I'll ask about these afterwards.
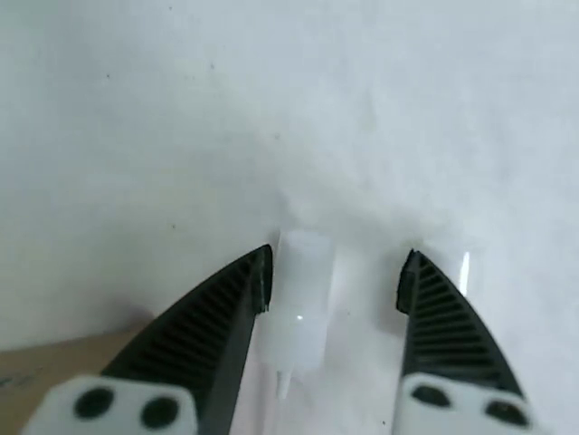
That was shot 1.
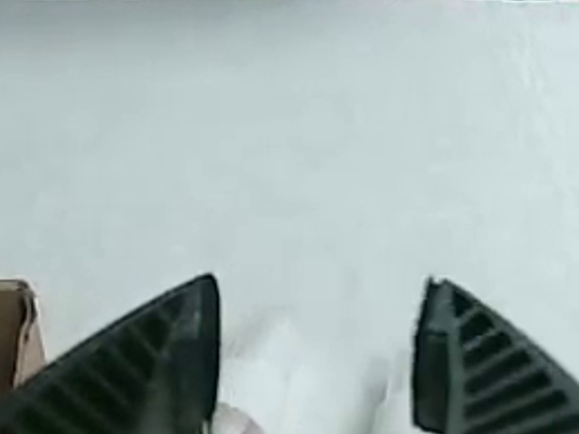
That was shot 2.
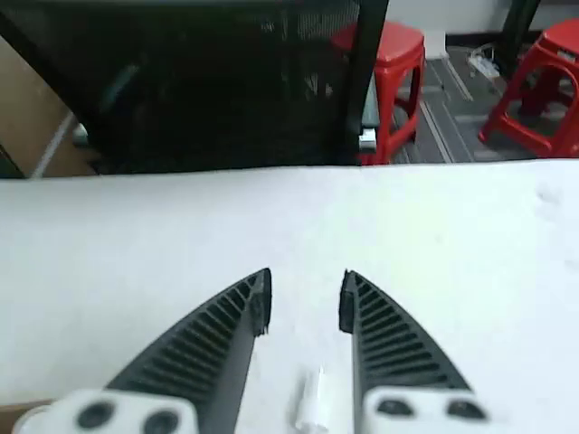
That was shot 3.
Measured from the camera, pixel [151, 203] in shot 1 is 14.5 centimeters away.
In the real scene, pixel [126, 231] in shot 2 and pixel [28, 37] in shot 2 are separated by 14.8 centimeters, point to point.
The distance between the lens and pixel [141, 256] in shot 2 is 33.3 centimeters.
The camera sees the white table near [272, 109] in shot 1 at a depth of 13.4 centimeters.
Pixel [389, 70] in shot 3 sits 134.8 centimeters from the camera.
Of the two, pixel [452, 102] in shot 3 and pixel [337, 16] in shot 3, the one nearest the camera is pixel [337, 16] in shot 3.
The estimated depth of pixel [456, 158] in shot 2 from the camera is 37.6 centimeters.
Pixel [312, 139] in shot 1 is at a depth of 13.5 centimeters.
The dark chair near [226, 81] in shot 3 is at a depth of 54.6 centimeters.
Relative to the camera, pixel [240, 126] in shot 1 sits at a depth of 13.6 centimeters.
